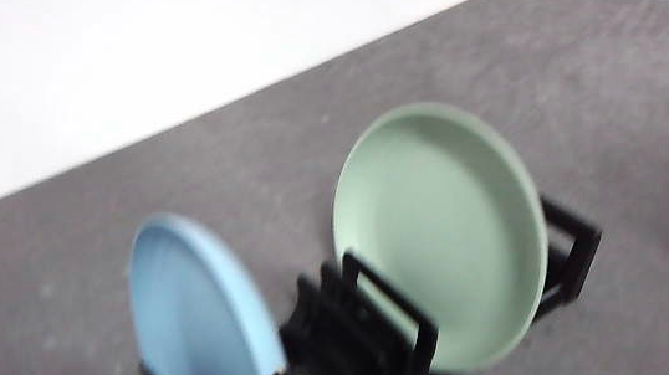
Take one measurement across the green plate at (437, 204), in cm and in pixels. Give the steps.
True size ≈ 19.1 cm
Edges: (365, 131), (529, 323)
Apparent size = sqrt((529 - 365)^2 + (323 - 131)^2) = 253 px
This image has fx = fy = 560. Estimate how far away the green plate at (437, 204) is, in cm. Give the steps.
Depth = focal length * true size / apparent size = 560 * 19.1 / 253 = 42.3 cm
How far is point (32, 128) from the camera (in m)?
0.688
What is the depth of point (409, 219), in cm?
45.8
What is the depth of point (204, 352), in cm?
40.5
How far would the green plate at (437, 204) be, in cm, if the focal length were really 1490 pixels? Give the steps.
Depth = focal length * true size / apparent size = 1490 * 19.1 / 253 = 112.5 cm
